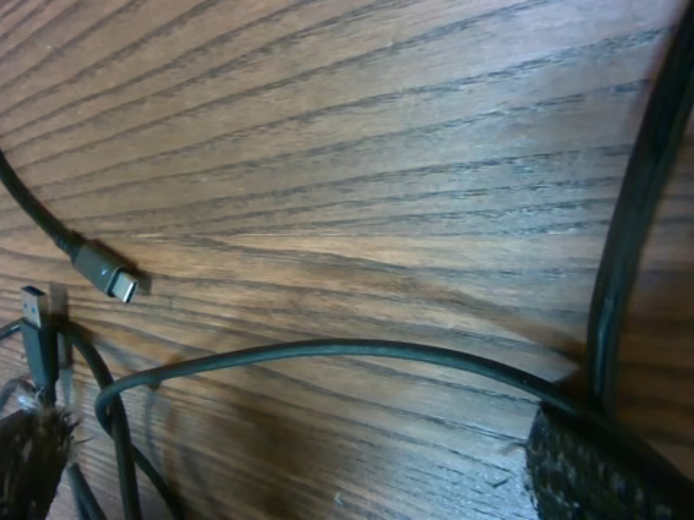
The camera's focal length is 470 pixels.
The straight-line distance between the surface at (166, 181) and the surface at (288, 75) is 5 cm.
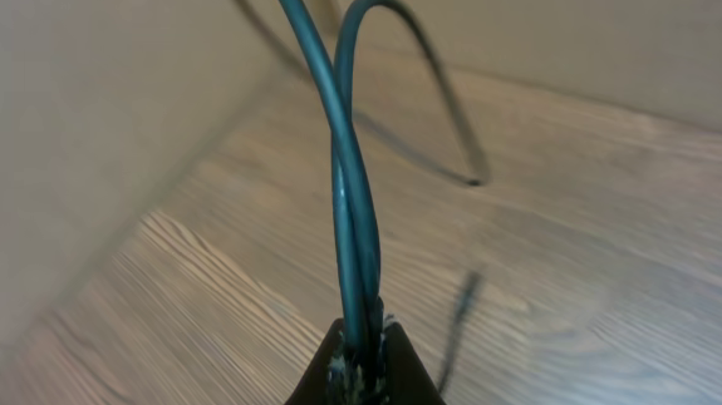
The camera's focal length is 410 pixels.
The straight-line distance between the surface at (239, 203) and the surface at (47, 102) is 23 cm.
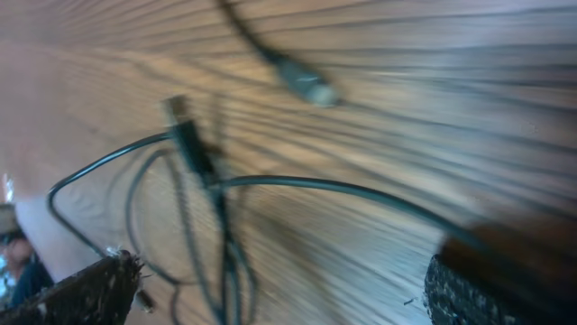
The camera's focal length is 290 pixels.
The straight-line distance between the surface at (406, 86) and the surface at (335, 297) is 9 cm.
